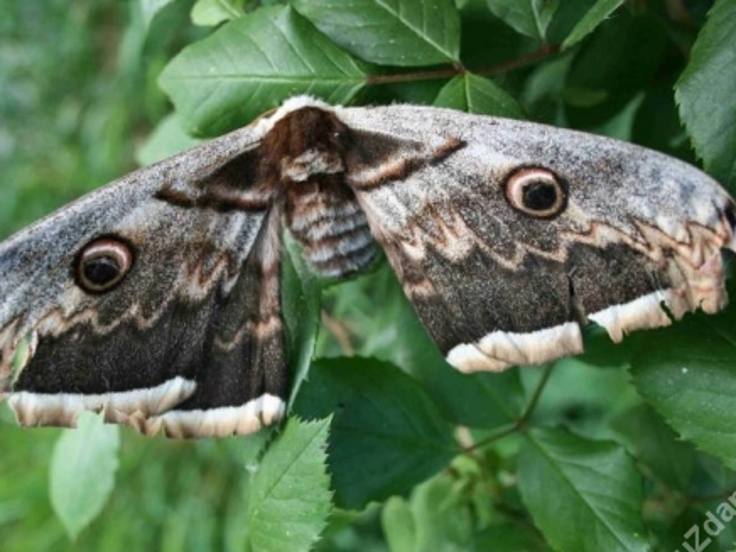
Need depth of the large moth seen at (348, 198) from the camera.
Approx. 249 millimetres

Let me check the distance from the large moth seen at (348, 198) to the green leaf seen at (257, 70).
Approx. 27 millimetres

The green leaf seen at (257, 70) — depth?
Approx. 241 millimetres

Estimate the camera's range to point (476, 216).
Approx. 233 millimetres

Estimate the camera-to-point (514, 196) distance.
Approx. 230 millimetres

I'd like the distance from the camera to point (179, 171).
Approx. 241 millimetres

